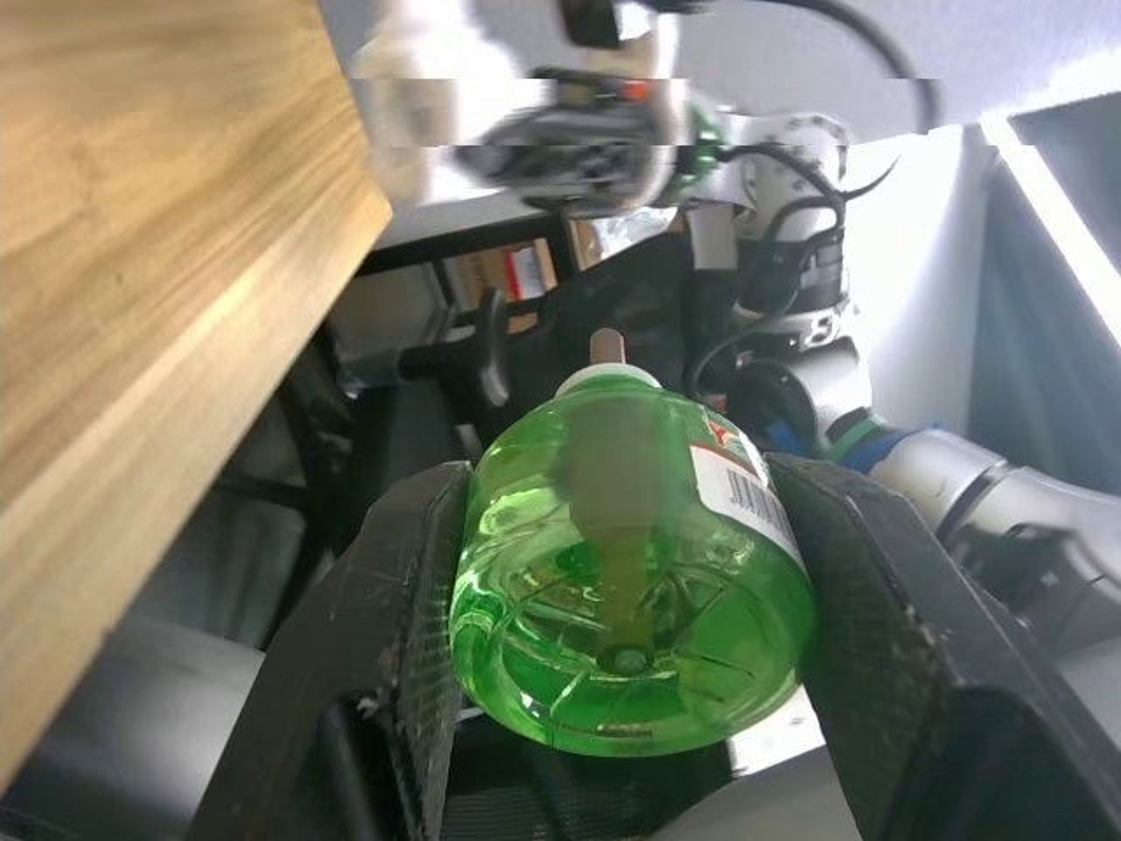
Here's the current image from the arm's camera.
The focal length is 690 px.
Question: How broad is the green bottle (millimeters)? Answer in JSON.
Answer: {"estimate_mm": 40}

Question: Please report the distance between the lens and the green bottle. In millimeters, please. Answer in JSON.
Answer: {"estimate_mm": 77}

